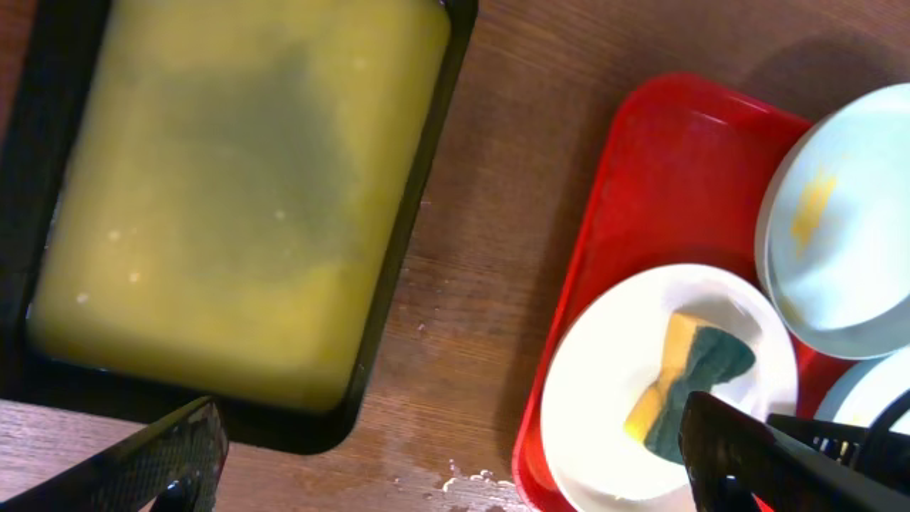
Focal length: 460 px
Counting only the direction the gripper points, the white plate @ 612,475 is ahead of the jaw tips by 147 millimeters.
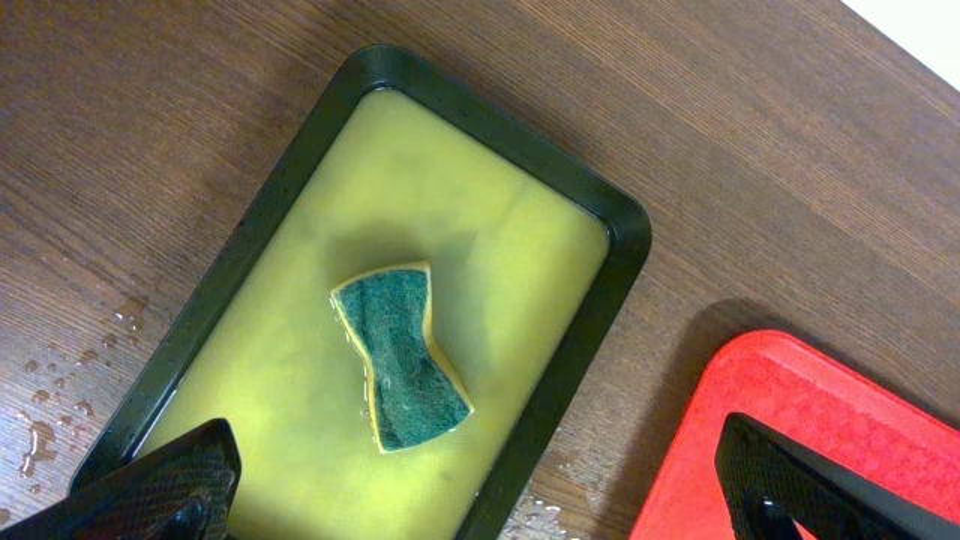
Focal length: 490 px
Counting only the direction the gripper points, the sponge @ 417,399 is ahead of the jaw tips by 123 millimeters.
